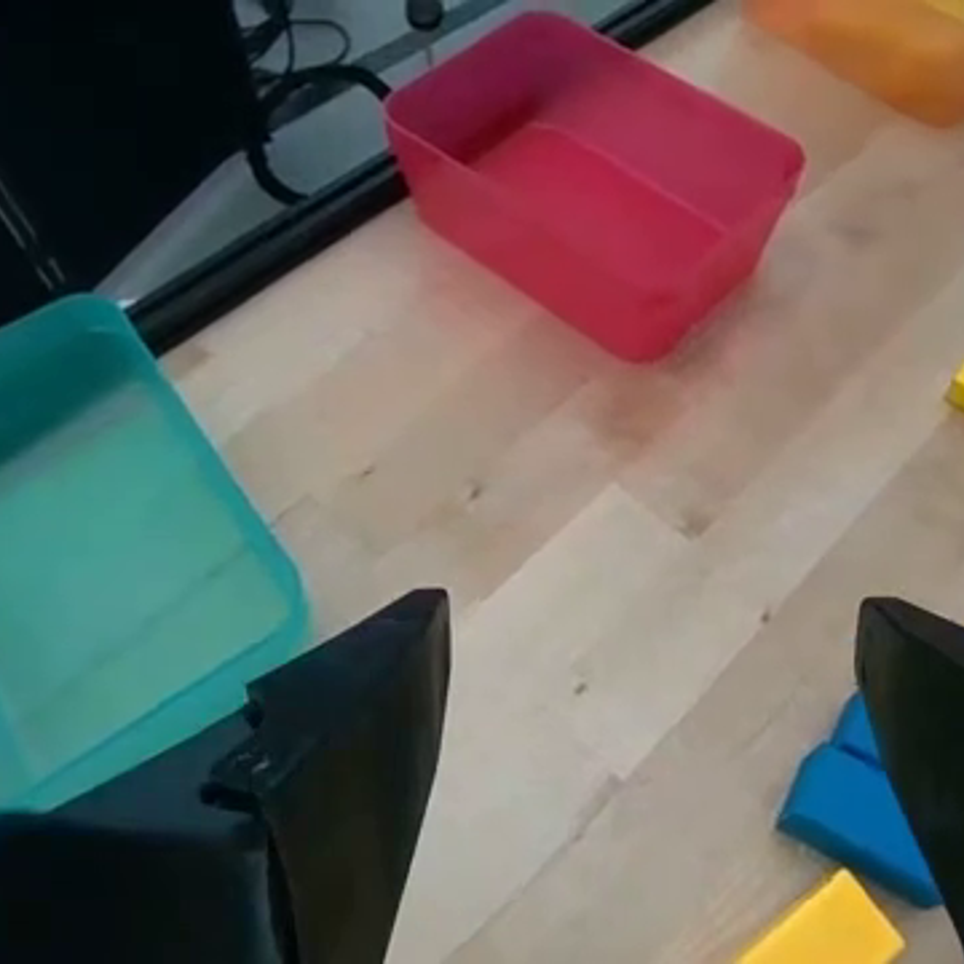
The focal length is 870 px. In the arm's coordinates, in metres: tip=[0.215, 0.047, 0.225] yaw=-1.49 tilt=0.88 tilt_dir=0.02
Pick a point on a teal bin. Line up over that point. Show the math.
Teal bin: pixel (46, 579)
Going straight down, the gripper lands at: (552, 874)
Error right in the image ≈ -0.216 m
Error up in the image ≈ 0.113 m
Image right, in the arm's axes = (cos(yaw), sin(yaw)) = (cos(-1.49), sin(-1.49)) = (0.081, -0.997)
Image up, in the arm's axes = (-sin(yaw), cos(yaw)) = (0.997, 0.081)
Move = error right × image right + error up × image up = -0.216 × (0.081, -0.997) + 0.113 × (0.997, 0.081) = (0.095, 0.225) m
Target = tip + move = (0.215, 0.047) + (0.095, 0.225) = (0.310, 0.272) m
Distance to move = √(0.095² + 0.225²) = 0.244 m
Already lined up (within 0.02 m)? 0.244 ≥ 0.02, so no
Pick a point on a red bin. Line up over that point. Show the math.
Red bin: pixel (593, 175)
Going straight down, the gripper lands at: (552, 874)
Error right in the image ≈ 0.018 m
Error up in the image ≈ 0.370 m
Image right, in the arm's axes = (cos(yaw), sin(yaw)) = (cos(-1.49), sin(-1.49)) = (0.081, -0.997)
Image up, in the arm's axes = (-sin(yaw), cos(yaw)) = (0.997, 0.081)
Move = error right × image right + error up × image up = 0.018 × (0.081, -0.997) + 0.370 × (0.997, 0.081) = (0.370, 0.012) m
Target = tip + move = (0.215, 0.047) + (0.370, 0.012) = (0.585, 0.059) m
Distance to move = √(0.370² + 0.012²) = 0.370 m
Already lined up (within 0.02 m)? 0.370 ≥ 0.02, so no
